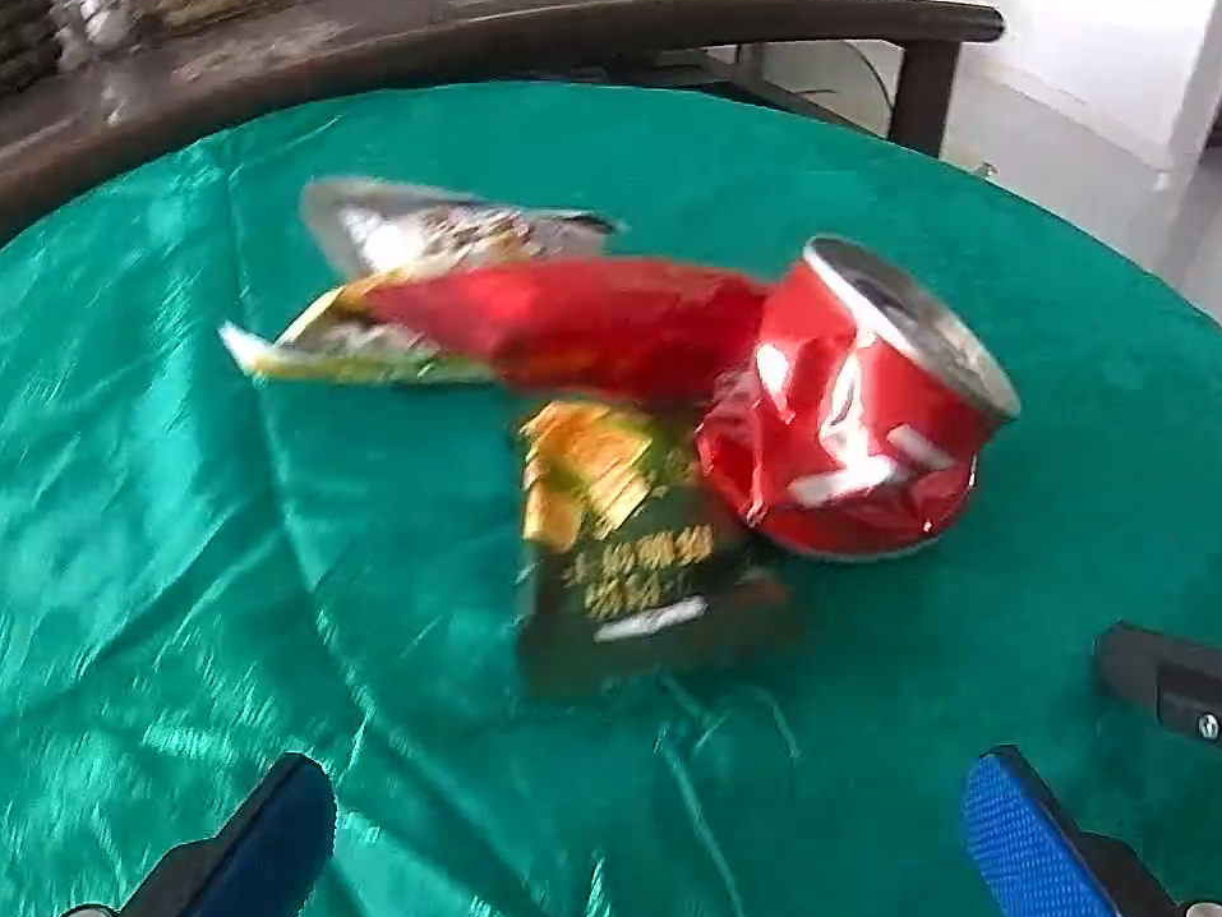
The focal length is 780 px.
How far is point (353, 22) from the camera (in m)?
0.393
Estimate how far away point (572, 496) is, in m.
0.167
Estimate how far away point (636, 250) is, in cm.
25.9
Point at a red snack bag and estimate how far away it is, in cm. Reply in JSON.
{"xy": [641, 331], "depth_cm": 15.7}
